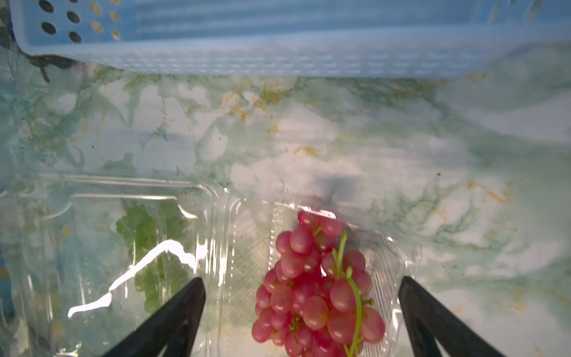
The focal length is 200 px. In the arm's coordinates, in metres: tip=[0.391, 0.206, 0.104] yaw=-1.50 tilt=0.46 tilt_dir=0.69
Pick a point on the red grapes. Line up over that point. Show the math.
Red grapes: pixel (315, 294)
Going straight down, the gripper lands at: (318, 239)
Gap right in the picture ≈ -0.001 m
Gap up in the picture ≈ -0.038 m
Picture right, in the arm's axes = (cos(yaw), sin(yaw)) = (cos(-1.50), sin(-1.50)) = (0.071, -0.997)
Picture up, in the arm's axes = (-sin(yaw), cos(yaw)) = (0.997, 0.071)
Move = gap right × picture right + gap up × picture up = -0.001 × (0.071, -0.997) + (-0.038) × (0.997, 0.071) = (-0.038, -0.002) m
Goal = tip + move = (0.391, 0.206) + (-0.038, -0.002) = (0.353, 0.204) m
Length of the move = √((-0.038)² + (-0.002)²) = 0.038 m
Lined up already (within 0.02 m)? 0.038 ≥ 0.02, so no
